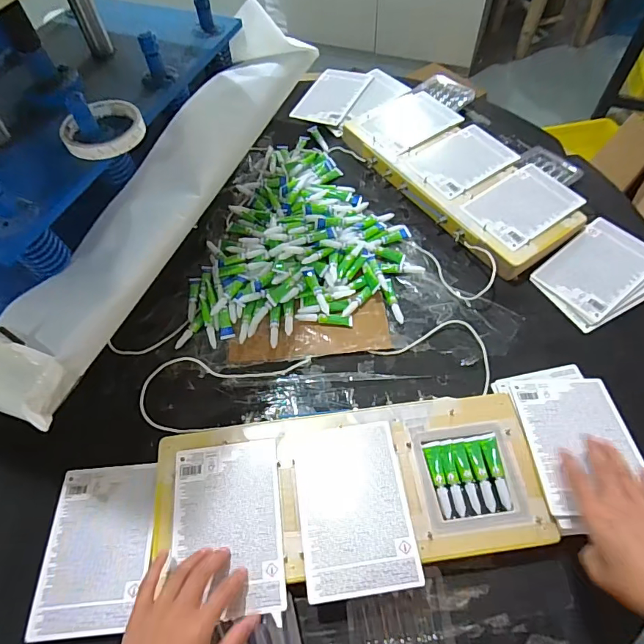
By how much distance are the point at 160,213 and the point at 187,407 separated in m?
0.25

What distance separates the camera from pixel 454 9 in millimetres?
2113

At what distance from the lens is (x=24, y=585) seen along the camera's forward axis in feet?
1.59

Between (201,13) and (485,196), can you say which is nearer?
(201,13)

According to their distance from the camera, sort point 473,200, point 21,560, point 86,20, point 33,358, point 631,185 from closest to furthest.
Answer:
1. point 33,358
2. point 21,560
3. point 86,20
4. point 473,200
5. point 631,185

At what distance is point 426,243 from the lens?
703 millimetres

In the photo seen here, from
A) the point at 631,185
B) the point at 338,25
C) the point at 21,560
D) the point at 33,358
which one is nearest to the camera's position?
the point at 33,358

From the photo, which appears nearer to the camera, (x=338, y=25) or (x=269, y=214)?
(x=269, y=214)

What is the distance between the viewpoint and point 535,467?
488mm

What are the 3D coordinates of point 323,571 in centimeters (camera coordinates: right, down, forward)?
(0.1, 24.9, 43.5)

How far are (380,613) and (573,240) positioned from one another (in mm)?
597

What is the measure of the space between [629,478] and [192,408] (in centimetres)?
49.5

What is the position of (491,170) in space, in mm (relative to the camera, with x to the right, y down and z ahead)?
(285, -255, 732)

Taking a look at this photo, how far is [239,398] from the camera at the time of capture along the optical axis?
579 mm

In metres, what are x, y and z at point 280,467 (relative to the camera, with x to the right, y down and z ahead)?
(-0.047, 0.165, 0.494)

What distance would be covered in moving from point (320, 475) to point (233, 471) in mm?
98

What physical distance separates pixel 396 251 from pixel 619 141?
1.13m

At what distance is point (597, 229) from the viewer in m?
0.69

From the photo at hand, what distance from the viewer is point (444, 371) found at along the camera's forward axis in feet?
1.95

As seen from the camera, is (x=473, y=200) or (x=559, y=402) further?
(x=473, y=200)

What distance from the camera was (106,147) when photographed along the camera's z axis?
0.48m

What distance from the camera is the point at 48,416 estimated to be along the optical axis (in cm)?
43.6

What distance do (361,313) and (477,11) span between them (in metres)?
2.17
